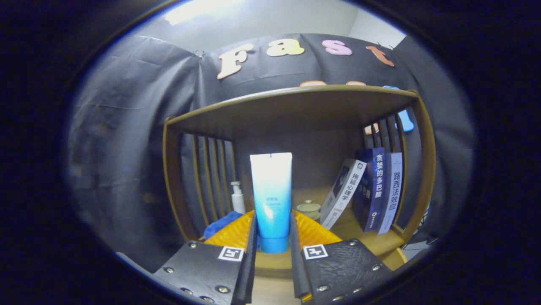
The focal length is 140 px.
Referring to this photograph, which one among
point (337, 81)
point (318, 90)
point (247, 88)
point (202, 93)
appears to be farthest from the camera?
point (202, 93)

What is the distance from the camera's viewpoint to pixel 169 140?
0.24m

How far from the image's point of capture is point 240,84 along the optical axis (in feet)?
2.15

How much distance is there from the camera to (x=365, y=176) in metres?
0.32

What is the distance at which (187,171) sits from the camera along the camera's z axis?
2.020 ft

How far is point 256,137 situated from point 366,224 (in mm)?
519

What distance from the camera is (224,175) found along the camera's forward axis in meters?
0.46

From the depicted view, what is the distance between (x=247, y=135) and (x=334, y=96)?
36.7 cm

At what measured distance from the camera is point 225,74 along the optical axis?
2.259 ft

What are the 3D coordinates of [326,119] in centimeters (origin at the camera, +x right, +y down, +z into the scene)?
(14.1, -12.0, 34.0)

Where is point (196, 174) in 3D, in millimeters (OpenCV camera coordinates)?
(-212, 50, 333)

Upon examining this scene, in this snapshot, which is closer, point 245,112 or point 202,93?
point 245,112

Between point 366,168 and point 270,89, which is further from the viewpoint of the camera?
point 270,89

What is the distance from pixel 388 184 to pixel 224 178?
0.49m

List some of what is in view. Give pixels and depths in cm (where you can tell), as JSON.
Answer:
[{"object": "tube", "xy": [271, 198], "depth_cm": 10.7}, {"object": "small white pump bottle", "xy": [238, 198], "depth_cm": 45.7}, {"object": "small lidded cup", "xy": [309, 208], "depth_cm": 41.6}, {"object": "blue cloth", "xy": [221, 224]}]

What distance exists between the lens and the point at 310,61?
0.57 metres

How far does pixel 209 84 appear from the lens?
2.341 ft

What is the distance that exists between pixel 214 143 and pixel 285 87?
1.495 ft
